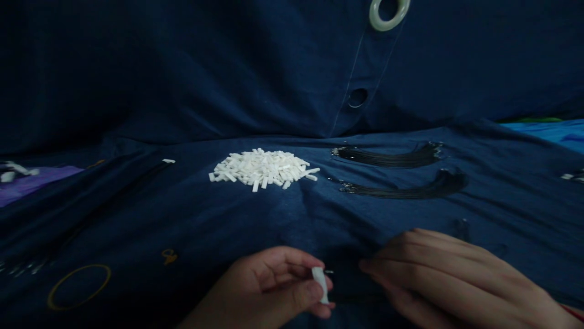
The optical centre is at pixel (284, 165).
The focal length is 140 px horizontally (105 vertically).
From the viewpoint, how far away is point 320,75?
304 millimetres

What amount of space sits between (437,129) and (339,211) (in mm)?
532

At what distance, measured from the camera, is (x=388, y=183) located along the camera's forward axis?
284 millimetres

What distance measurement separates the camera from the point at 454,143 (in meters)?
0.402

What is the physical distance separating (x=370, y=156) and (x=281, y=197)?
0.910 feet

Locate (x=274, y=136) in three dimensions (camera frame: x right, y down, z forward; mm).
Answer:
(-29, -111, 414)

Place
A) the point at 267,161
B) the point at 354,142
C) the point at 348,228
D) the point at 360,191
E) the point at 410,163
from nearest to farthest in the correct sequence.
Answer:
1. the point at 348,228
2. the point at 360,191
3. the point at 267,161
4. the point at 410,163
5. the point at 354,142

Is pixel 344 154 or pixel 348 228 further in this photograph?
pixel 344 154

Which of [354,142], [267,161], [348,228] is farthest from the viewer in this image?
[354,142]

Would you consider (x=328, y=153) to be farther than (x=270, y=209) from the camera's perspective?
Yes

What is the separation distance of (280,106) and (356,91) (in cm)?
18.2

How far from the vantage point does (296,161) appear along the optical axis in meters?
0.334

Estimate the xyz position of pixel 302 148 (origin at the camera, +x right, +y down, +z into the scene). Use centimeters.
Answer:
(5.0, -6.4, 40.2)

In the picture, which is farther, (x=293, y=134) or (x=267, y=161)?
(x=293, y=134)

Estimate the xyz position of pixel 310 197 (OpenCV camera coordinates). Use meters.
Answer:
(0.047, 0.074, 0.257)

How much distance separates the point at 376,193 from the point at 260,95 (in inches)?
14.28

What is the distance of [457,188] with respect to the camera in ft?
0.902

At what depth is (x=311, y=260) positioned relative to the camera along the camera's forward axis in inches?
5.47

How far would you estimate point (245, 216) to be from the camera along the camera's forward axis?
224mm

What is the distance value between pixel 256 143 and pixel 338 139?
0.233 m

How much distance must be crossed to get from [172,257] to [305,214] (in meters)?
0.184

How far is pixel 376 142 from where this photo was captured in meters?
0.425

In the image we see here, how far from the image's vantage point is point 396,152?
1.285 feet
